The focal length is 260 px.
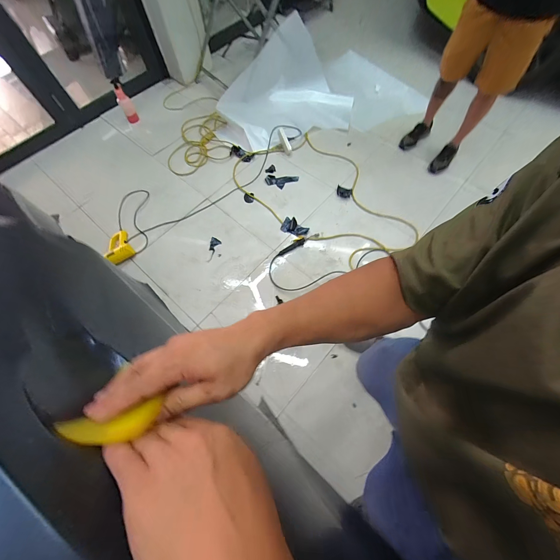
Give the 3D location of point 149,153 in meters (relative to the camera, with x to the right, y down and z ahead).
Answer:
(-1.073, -1.043, 2.127)

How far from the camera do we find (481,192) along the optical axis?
1768 mm

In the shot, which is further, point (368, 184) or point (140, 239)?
point (368, 184)

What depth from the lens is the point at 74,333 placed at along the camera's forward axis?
271mm

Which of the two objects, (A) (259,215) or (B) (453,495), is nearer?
(B) (453,495)

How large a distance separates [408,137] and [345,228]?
927 millimetres

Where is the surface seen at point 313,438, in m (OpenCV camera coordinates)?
(0.148, 0.710, 1.154)

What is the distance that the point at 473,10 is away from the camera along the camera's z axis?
1.201 m

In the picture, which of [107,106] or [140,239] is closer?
[140,239]

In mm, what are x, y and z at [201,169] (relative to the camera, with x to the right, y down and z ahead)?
(-584, -818, 1918)

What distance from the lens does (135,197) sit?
1.689 meters

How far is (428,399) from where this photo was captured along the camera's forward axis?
1.257 feet

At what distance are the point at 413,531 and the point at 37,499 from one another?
663 mm

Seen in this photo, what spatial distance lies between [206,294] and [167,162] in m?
1.182

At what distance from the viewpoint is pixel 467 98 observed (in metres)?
1.675

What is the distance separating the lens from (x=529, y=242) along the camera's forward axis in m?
0.206

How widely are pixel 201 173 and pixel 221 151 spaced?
0.219m

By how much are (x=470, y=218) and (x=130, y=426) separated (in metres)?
0.364

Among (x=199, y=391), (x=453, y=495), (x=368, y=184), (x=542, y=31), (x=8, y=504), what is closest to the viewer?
(x=8, y=504)

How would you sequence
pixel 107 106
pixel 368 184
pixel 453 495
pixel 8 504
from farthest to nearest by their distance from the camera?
pixel 107 106, pixel 368 184, pixel 453 495, pixel 8 504

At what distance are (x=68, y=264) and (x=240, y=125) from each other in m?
1.993

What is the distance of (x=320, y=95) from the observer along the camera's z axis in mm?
2033

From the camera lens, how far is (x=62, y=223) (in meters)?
1.753
